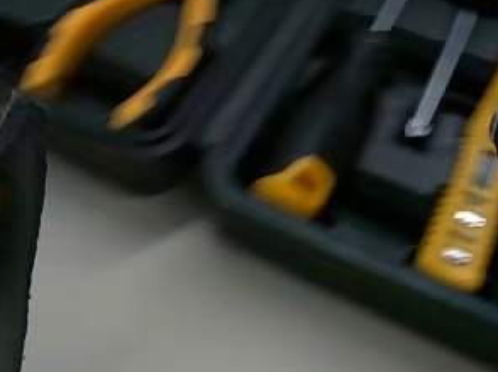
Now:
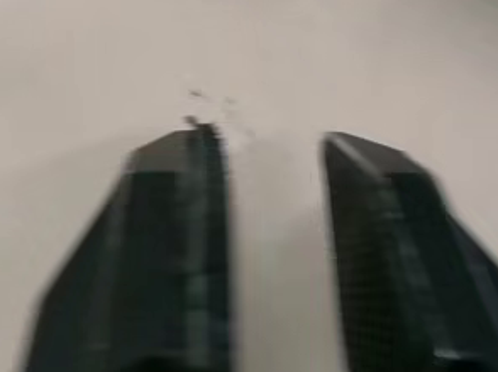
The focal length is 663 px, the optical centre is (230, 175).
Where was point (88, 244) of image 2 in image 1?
on the gripper
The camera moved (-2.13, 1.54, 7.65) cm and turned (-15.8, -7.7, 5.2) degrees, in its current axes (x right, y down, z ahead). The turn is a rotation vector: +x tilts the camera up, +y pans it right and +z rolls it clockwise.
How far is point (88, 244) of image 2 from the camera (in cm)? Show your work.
Same point in image 1: it moves with the camera, so can't triangulate
Estimated depth ≈ 6.9 cm
